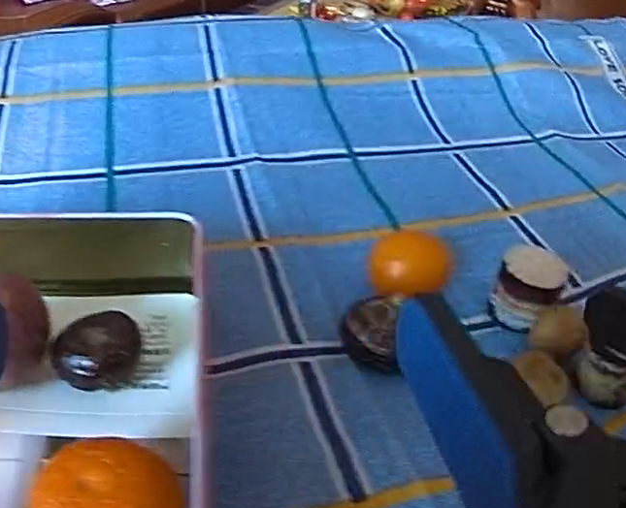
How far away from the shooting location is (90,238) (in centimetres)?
24.7

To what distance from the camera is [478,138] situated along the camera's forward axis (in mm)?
421

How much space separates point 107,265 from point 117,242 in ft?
0.052

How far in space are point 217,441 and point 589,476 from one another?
0.159m

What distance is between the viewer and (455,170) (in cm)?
38.5

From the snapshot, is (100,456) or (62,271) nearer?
(100,456)

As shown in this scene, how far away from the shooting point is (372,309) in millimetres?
247

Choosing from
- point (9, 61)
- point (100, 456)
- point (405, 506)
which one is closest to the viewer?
point (100, 456)

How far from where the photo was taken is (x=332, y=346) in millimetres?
253

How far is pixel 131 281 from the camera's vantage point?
0.267 meters

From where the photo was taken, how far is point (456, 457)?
95 millimetres

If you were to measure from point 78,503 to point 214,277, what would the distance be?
153mm

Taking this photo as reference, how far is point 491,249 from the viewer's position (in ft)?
1.054

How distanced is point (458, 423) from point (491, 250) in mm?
240

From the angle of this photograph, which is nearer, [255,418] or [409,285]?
[255,418]

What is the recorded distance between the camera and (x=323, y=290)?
283 millimetres

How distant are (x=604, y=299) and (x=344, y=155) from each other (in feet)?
0.831

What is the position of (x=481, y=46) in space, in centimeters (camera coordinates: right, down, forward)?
(15.1, -17.1, 47.6)

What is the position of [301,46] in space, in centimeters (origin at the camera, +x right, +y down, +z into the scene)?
(-0.6, -16.0, 44.1)

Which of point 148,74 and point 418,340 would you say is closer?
point 418,340

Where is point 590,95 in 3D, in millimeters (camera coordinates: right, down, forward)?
(252, -126, 474)

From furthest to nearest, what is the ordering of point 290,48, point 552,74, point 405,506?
1. point 552,74
2. point 290,48
3. point 405,506

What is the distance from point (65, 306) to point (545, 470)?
8.92 inches
